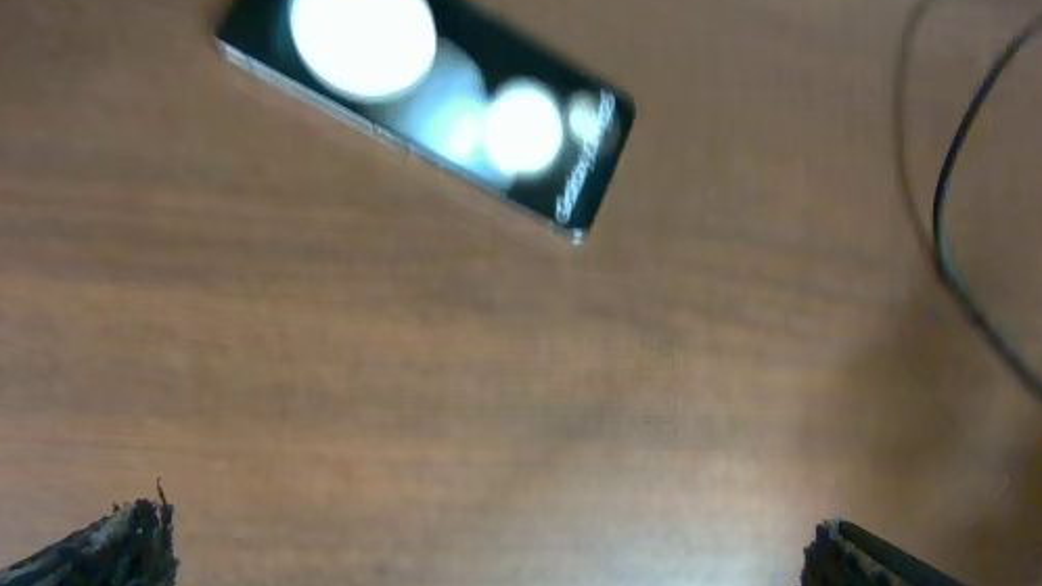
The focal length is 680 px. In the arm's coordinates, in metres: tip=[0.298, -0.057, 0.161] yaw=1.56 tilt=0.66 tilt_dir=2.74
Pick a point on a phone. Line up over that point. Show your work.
Phone: pixel (348, 30)
Going straight down, the gripper lands at: (365, 465)
Offset right in the picture ~ -0.016 m
Offset up in the picture ~ 0.167 m
Picture right, in the arm's axes = (cos(yaw), sin(yaw)) = (cos(1.56), sin(1.56)) = (0.011, 1.000)
Picture up, in the arm's axes = (-sin(yaw), cos(yaw)) = (-1.000, 0.011)
Move = offset right * picture right + offset up * picture up = -0.016 * (0.011, 1.000) + 0.167 * (-1.000, 0.011) = (-0.167, -0.014) m
Target = tip + move = (0.298, -0.057) + (-0.167, -0.014) = (0.131, -0.071) m
Distance to move = sqrt((-0.167)**2 + (-0.014)**2) = 0.168 m
Lined up already (within 0.02 m)? 0.168 >= 0.02, so no
